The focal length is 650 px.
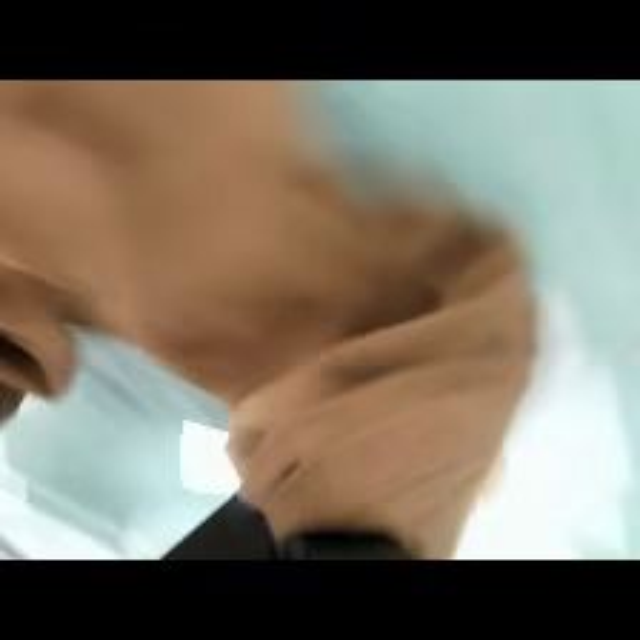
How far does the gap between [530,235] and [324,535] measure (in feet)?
0.374

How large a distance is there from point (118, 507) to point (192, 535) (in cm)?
29.9

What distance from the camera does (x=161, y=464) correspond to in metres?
0.376

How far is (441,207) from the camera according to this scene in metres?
0.214

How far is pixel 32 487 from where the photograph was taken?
1.640ft

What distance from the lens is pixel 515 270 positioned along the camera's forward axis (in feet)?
0.671

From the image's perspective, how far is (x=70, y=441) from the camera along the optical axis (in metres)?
0.439

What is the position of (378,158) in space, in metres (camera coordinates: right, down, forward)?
(0.034, -0.066, 0.220)

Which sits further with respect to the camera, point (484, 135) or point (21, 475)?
point (21, 475)

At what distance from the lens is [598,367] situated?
201 mm

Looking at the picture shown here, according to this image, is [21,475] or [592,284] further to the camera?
[21,475]

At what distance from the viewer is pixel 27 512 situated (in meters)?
0.522

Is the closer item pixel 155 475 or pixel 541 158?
pixel 541 158

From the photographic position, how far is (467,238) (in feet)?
0.695

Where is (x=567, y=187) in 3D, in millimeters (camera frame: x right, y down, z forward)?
(80, -47, 182)

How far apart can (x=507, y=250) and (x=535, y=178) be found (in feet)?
0.081

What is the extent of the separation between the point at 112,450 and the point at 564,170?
1.015 feet

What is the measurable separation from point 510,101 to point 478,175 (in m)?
0.024

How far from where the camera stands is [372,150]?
0.721ft

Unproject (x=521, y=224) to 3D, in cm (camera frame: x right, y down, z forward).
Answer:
(7.4, -4.0, 19.9)
